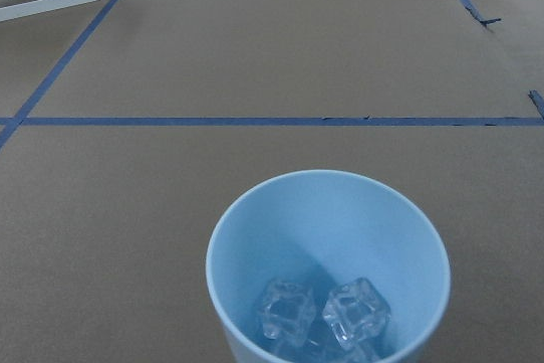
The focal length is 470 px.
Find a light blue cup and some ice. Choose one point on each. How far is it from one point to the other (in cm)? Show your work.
Light blue cup: at (322, 229), depth: about 19.1 cm
Ice: at (355, 312), depth: about 18.6 cm
Offset across the image: about 3.4 cm
Depth offset = 19.1 - 18.6 = 0.5 cm
Distance = sqrt(offset across the image^2 + depth offset^2) = sqrt(3.4^2 + 0.5^2) = 3.4 cm
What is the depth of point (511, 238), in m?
0.259
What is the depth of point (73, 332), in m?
0.221
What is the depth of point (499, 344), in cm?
21.1
